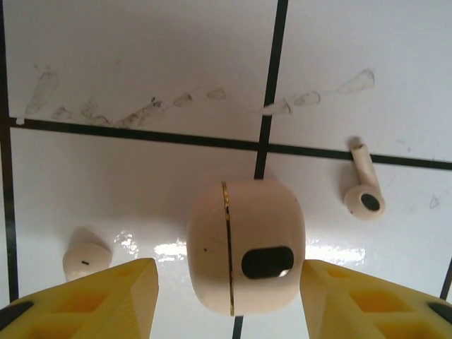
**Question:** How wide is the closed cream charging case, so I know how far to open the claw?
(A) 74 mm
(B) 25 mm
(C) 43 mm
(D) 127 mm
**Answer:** C

